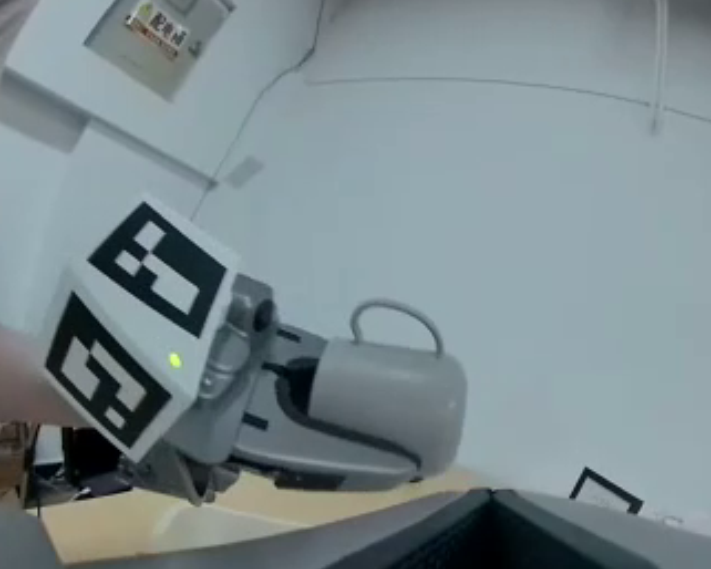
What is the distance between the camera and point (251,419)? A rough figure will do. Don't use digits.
six inches

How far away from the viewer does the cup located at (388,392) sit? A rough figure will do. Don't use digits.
eight inches

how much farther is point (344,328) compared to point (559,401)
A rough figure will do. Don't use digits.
nineteen inches

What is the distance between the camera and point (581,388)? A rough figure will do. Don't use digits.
thirty-one inches

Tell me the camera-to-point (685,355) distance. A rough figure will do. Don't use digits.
twenty-four inches

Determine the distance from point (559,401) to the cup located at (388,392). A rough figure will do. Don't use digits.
thirty-four inches

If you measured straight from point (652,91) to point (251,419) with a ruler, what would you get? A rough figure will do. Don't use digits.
sixty inches

